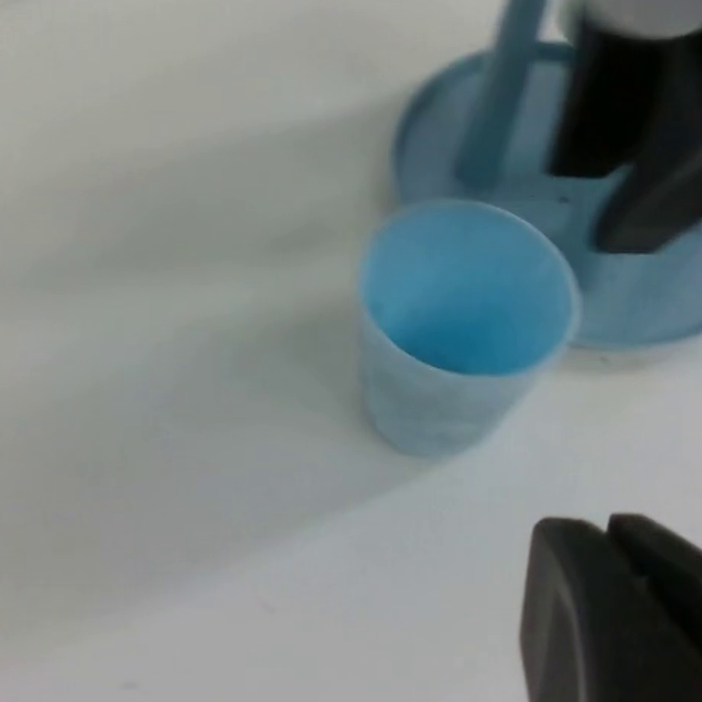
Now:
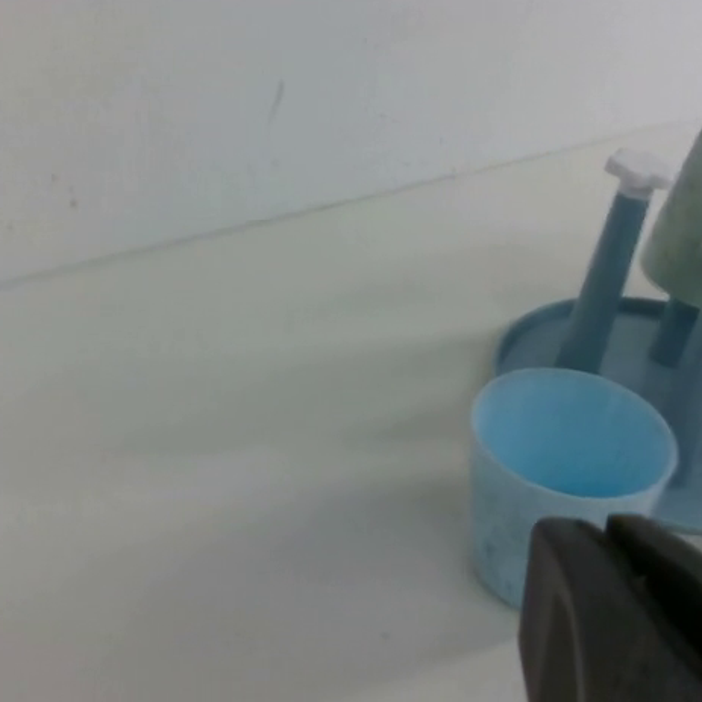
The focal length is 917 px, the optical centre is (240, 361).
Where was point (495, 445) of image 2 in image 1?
[371, 288]
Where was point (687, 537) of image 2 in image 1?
[583, 348]
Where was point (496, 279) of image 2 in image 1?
[406, 28]
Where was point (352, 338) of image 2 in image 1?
[234, 126]
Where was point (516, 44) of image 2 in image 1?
out of view
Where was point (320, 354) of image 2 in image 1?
[197, 150]
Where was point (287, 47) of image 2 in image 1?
out of view
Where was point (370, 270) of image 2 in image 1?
[258, 27]
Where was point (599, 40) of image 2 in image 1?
out of view
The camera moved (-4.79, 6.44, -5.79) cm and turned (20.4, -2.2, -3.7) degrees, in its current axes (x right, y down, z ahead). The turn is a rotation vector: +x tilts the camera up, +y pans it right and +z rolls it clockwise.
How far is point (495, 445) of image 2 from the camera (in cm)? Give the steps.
Same point in image 1: (371, 288)
Lens distortion: small
Corrected for the turn = (371, 288) rotated by (-20.4, 2.2, 3.7) degrees = (407, 632)
Disparity in y = 632 - 445 = 187 px
Pixels from centre = 632 - 361 = 271 px
Depth = (focal length * move down - pixels from centre * move ahead) / disparity = (917 * 6.44 - 271 * (-5.79)) / 187 = (5905.48 - (-1569.09)) / 187 = 7474.57 / 187 = 40.0 cm
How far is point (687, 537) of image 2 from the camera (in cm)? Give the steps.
Same point in image 1: (583, 348)
Lens distortion: small
Corrected for the turn = (583, 348) rotated by (-20.4, 2.2, 3.7) degrees = (637, 716)
Disparity in y = 716 - 537 = 179 px
Pixels from centre = 716 - 361 = 355 px
Depth = (focal length * move down - pixels from centre * move ahead) / disparity = (917 * 6.44 - 355 * (-5.79)) / 179 = (5905.48 - (-2055.45)) / 179 = 7960.93 / 179 = 44.5 cm
